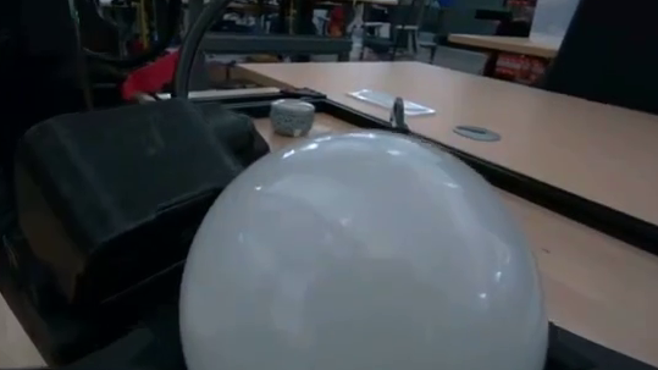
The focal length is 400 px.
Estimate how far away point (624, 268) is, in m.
0.325
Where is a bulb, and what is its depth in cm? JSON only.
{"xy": [363, 318], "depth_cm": 5.5}
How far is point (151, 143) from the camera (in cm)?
9.8
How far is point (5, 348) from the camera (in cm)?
21.3
